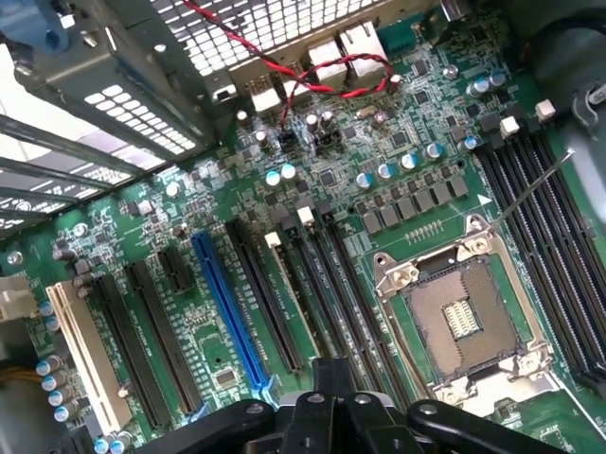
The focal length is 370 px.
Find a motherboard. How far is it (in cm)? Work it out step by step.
Position in the image: (333, 234)
Edges: (30, 228), (593, 228)
Span in the image = 593 - 30 = 563 px
True span: about 32.0 cm
Distance from the camera = focal length * true span / span in the image = 370 * 32.0 / 563 = 21.0 cm
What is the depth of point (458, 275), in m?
0.21
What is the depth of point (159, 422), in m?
0.20
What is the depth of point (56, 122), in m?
0.13
